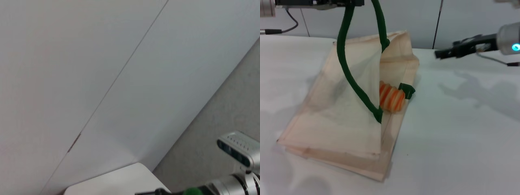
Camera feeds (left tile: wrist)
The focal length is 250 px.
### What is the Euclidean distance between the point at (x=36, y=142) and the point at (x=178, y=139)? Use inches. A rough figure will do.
approx. 36 in

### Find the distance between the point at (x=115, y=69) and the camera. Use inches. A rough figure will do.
approx. 15 in

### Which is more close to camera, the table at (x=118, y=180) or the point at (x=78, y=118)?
the point at (x=78, y=118)

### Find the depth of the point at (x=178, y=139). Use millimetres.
approx. 1181 mm

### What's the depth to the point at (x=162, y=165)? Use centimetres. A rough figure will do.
approx. 122 cm

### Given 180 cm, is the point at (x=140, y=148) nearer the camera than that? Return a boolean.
true

